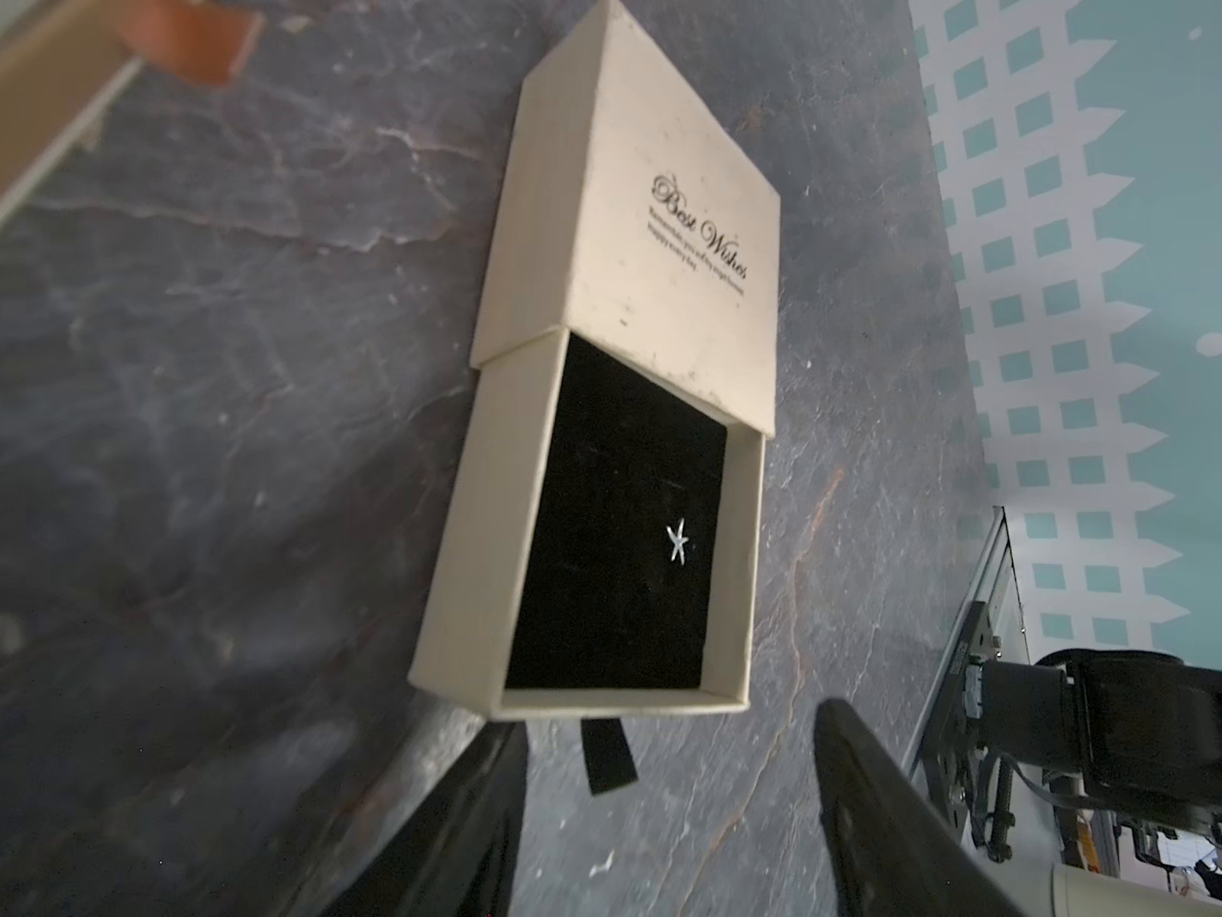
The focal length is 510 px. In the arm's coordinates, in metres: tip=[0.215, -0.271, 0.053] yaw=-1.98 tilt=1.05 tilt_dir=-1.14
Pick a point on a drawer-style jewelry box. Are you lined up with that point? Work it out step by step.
Drawer-style jewelry box: pixel (644, 238)
Going straight down, the gripper lands at: (628, 724)
Gap right in the image: about -0.001 m
Gap up in the image: about 0.099 m
Image right, in the arm's axes = (cos(yaw), sin(yaw)) = (cos(-1.98), sin(-1.98)) = (-0.398, -0.917)
Image up, in the arm's axes = (-sin(yaw), cos(yaw)) = (0.917, -0.398)
Move = gap right * image right + gap up * image up = -0.001 * (-0.398, -0.917) + 0.099 * (0.917, -0.398) = (0.091, -0.038) m
New position = tip + move = (0.215, -0.271) + (0.091, -0.038) = (0.306, -0.309) m
Length of the move = sqrt(0.091^2 + (-0.038)^2) = 0.099 m
Lined up (within 0.02 m)? 0.099 >= 0.02, so no
